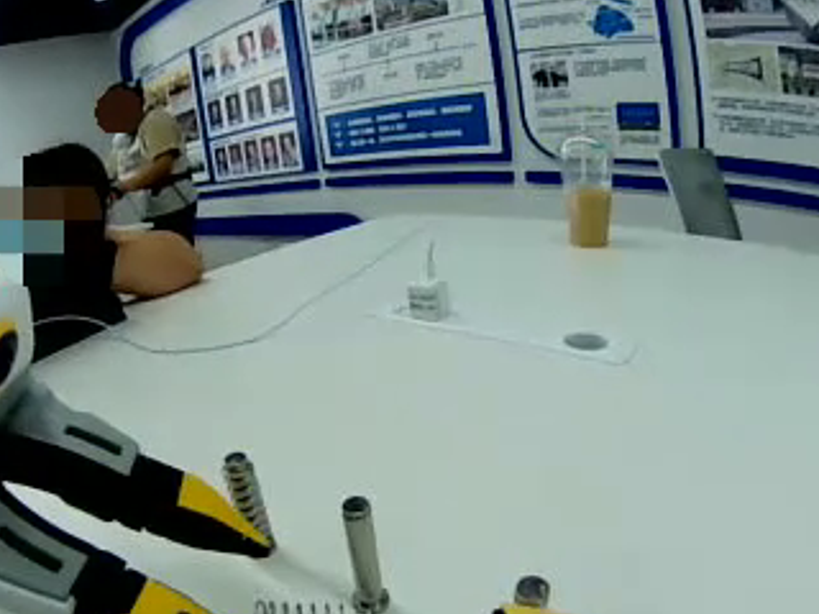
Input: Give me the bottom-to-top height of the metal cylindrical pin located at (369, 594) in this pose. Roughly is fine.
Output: About 2 inches
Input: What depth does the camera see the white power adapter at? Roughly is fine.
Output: About 21 inches
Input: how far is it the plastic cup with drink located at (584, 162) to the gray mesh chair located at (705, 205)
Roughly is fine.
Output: About 19 inches
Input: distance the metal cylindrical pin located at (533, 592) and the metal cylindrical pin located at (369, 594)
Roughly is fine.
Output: About 3 inches
